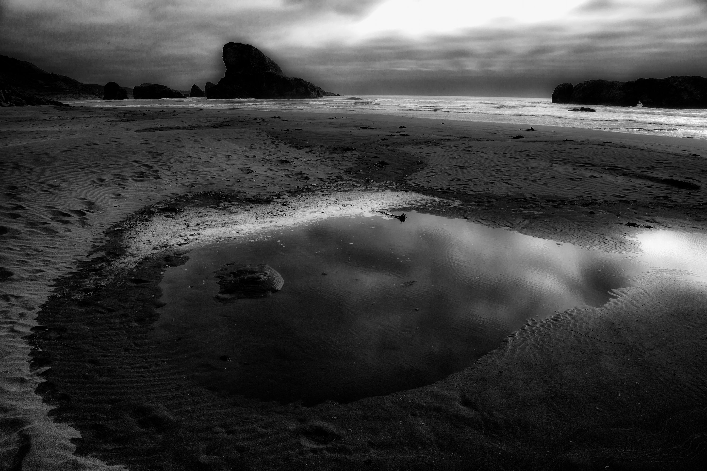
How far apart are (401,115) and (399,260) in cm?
2042

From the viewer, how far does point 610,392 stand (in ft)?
8.74

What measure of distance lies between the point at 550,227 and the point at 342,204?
345cm

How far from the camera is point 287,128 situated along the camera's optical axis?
48.1 ft

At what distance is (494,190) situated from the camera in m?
7.83

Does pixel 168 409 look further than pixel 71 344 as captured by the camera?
No

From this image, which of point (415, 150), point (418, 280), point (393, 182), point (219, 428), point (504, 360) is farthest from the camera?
point (415, 150)

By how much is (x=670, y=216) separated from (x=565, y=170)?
2.96 metres

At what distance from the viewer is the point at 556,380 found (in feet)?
9.18

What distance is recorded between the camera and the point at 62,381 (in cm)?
270

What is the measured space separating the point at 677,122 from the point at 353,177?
2156 centimetres

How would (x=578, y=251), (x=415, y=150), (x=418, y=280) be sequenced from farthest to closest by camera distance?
(x=415, y=150), (x=578, y=251), (x=418, y=280)

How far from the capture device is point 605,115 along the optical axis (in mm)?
25109

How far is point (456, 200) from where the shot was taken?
730cm

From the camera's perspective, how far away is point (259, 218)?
6.17 m

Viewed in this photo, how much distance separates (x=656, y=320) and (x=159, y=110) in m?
29.0

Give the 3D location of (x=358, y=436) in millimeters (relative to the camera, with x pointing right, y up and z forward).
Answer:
(29, -1220, 2326)

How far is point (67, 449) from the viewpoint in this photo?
7.10 ft

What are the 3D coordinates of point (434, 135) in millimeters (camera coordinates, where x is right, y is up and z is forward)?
(2958, 3672, 14047)

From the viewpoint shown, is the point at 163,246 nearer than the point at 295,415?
No

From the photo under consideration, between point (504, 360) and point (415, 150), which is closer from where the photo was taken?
point (504, 360)

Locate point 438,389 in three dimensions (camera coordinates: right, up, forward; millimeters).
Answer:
(601, -1086, 2703)

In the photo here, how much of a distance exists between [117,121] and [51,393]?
18.6 meters
